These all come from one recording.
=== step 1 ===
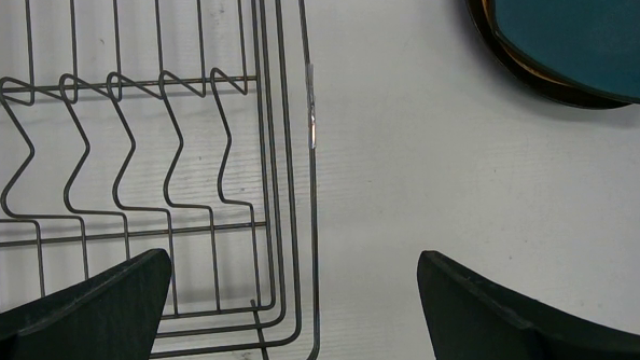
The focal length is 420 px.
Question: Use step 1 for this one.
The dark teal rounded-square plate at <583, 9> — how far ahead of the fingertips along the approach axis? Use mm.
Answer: 245 mm

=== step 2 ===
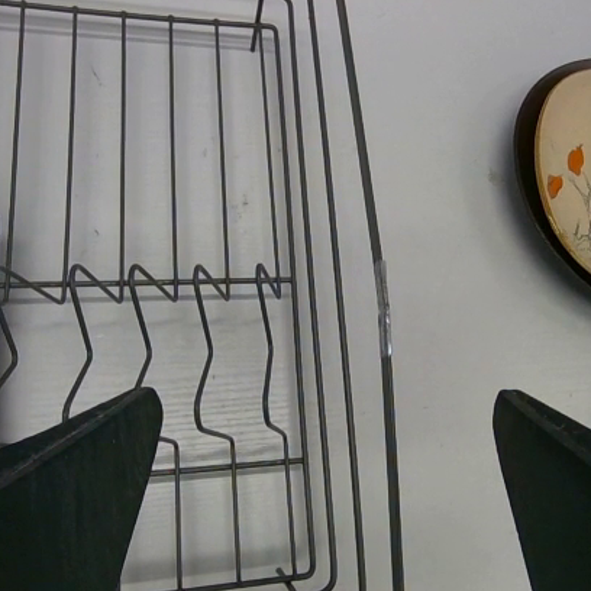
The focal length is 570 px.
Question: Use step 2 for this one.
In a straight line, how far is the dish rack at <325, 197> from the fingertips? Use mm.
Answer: 267 mm

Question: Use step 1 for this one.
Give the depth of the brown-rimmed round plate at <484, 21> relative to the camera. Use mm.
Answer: 317 mm

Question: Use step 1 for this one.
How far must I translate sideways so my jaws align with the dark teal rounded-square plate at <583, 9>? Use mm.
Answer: Right 218 mm

